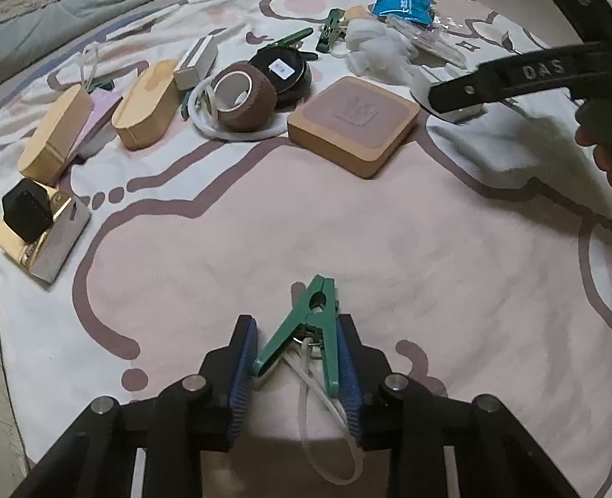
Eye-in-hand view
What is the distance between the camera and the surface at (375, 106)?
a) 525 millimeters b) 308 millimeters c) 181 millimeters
c) 181 millimeters
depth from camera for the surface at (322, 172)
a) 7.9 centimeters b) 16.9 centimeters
b) 16.9 centimeters
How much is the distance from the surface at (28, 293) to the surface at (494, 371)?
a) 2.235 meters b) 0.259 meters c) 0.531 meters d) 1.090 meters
b) 0.259 meters
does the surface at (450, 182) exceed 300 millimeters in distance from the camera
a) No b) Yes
a) No
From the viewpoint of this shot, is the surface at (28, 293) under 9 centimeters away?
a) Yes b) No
b) No
